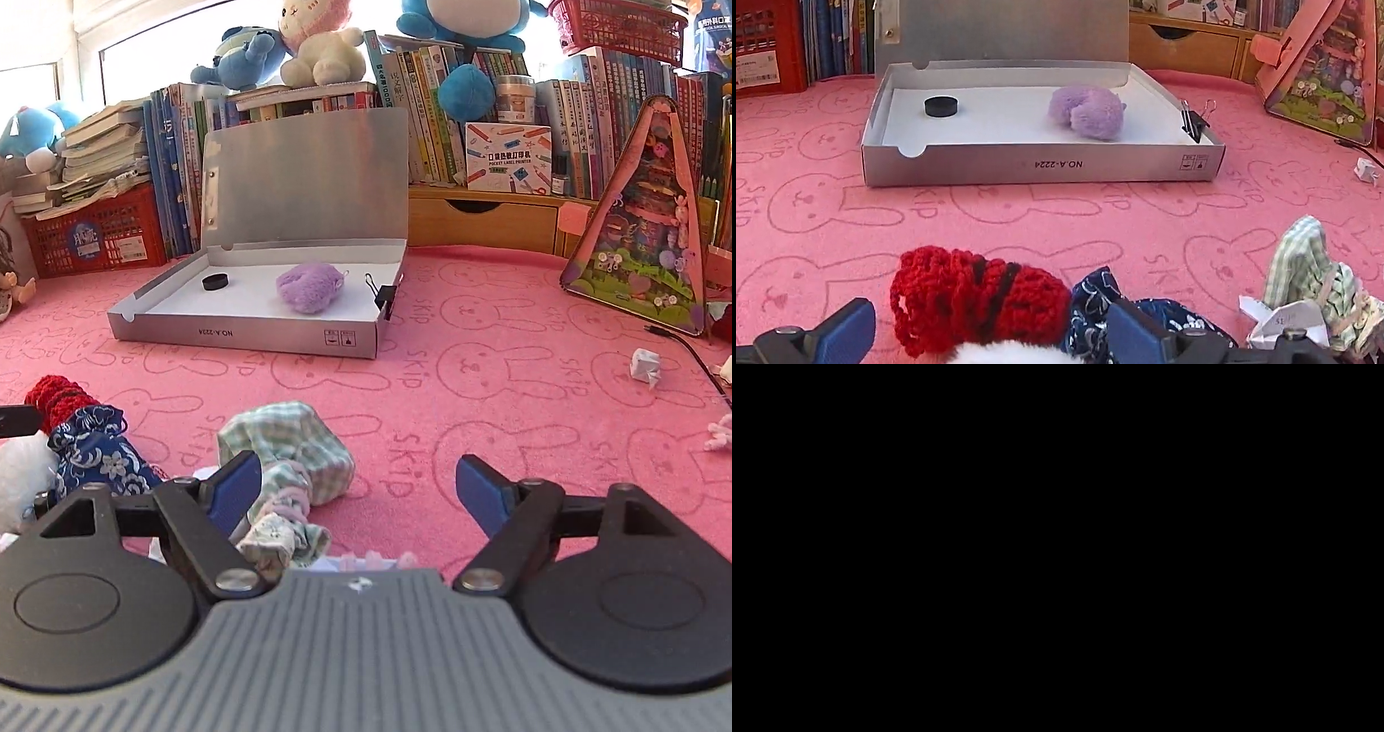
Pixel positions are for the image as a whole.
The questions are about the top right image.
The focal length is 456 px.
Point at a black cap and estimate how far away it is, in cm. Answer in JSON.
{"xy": [940, 105], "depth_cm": 44.6}
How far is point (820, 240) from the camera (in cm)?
28.4
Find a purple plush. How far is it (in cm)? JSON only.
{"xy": [1086, 111], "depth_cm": 40.8}
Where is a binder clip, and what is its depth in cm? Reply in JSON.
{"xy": [1193, 121], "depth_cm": 38.9}
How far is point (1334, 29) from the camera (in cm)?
43.8
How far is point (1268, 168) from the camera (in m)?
0.40
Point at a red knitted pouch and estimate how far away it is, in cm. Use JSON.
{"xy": [982, 299], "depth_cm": 19.6}
